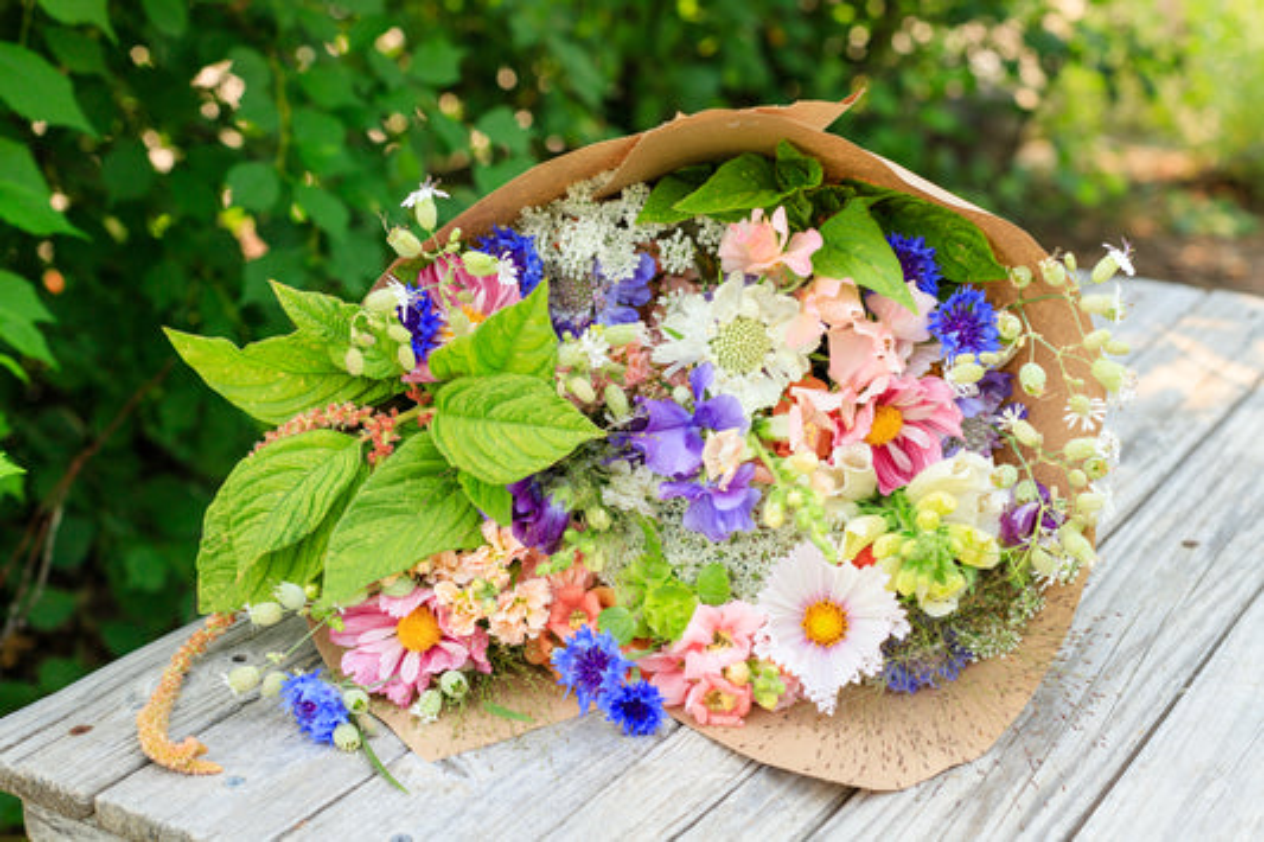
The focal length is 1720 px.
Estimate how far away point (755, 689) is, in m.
0.79
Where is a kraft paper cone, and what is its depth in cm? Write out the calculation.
Position in the image: (862, 717)
Edges: (712, 112), (883, 788)
Size in pixels = sqrt((883 - 712)**2 + (788 - 112)**2) = 697 px
Physical size ~ 32.0 cm
Depth = focal length * physical size / size in pixels = 1720 * 32.0 / 697 = 79.0 cm
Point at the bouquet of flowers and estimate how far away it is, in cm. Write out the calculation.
Position in the image: (677, 458)
Edges: (207, 515), (1125, 387)
Size in pixels = sqrt((1125 - 207)**2 + (515 - 387)**2) = 927 px
Physical size ~ 42.7 cm
Depth = focal length * physical size / size in pixels = 1720 * 42.7 / 927 = 79.2 cm
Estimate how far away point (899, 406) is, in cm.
80.7
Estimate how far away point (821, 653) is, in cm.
78.1
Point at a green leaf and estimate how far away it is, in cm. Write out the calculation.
Position in the image: (276, 375)
Edges: (176, 352), (397, 392)
Size in pixels = sqrt((397 - 176)**2 + (392 - 352)**2) = 225 px
Physical size ~ 10.4 cm
Depth = focal length * physical size / size in pixels = 1720 * 10.4 / 225 = 79.5 cm
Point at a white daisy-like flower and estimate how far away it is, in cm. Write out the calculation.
Position in the image: (828, 622)
Edges: (798, 546), (850, 681)
Size in pixels = sqrt((850 - 798)**2 + (681 - 546)**2) = 145 px
Physical size ~ 6.6 cm
Depth = focal length * physical size / size in pixels = 1720 * 6.6 / 145 = 78.3 cm
